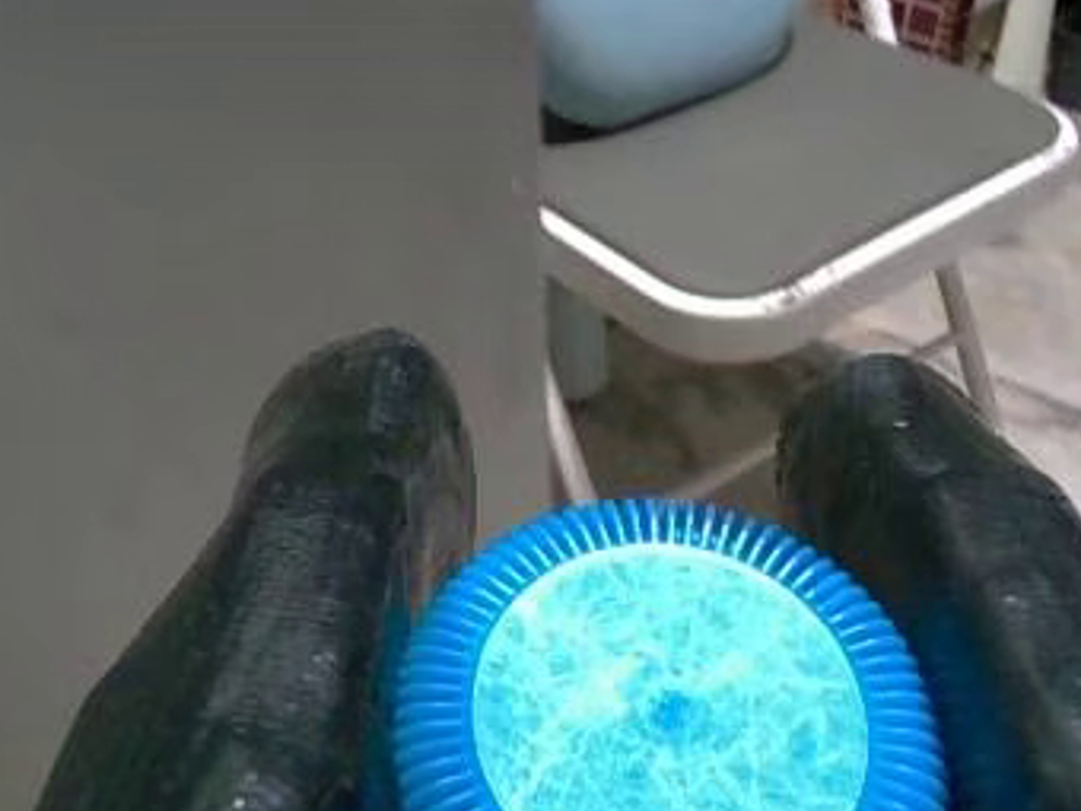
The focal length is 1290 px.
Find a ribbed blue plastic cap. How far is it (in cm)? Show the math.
Position in the image: (672, 768)
Edges: (405, 806), (942, 806)
Span in the image = 942 - 405 = 537 px
Actual span ≈ 2.8 cm
Distance from the camera = focal length * actual span / span in the image = 1290 * 2.8 / 537 = 6.7 cm
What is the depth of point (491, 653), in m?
0.071
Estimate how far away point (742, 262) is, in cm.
82.2
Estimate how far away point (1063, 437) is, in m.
1.266
